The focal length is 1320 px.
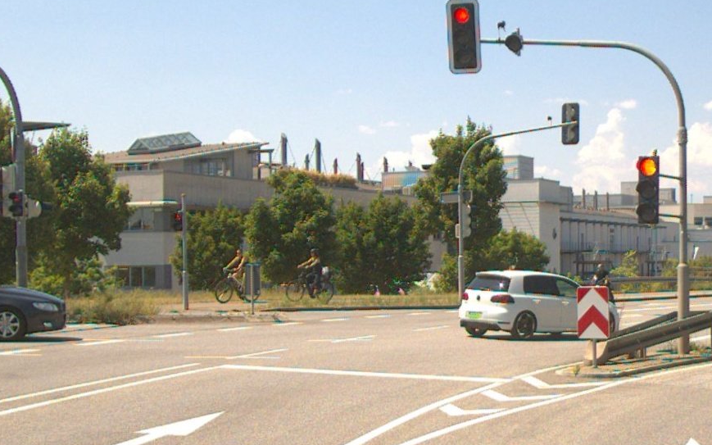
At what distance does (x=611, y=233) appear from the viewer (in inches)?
782

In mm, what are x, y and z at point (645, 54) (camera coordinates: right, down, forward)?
(5447, -3038, 24730)

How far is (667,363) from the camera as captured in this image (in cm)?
2152

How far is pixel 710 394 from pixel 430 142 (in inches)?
1862

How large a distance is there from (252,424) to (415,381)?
5.27 m

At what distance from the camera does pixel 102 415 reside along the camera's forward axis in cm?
1316

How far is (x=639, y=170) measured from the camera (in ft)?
75.0

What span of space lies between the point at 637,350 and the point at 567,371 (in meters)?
3.57

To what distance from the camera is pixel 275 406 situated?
47.2 feet

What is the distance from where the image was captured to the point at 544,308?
1152 inches

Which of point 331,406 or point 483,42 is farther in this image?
point 483,42

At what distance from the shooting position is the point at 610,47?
25.2 meters

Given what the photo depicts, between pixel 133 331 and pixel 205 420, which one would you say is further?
pixel 133 331

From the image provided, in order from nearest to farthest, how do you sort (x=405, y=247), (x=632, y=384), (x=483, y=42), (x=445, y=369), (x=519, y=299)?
(x=632, y=384) < (x=445, y=369) < (x=483, y=42) < (x=519, y=299) < (x=405, y=247)

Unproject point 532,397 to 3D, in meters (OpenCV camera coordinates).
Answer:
(2.17, 2.05, 16.11)

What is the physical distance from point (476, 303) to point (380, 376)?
1062 centimetres

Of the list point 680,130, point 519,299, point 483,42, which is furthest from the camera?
point 519,299

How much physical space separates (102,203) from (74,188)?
8.97ft

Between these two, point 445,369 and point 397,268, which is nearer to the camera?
point 445,369

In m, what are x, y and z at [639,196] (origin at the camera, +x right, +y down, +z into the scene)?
(4.91, -0.44, 22.67)

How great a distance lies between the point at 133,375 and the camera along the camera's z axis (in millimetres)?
17602

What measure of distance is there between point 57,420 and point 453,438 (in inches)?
146

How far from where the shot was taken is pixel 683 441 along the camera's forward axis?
12228 millimetres
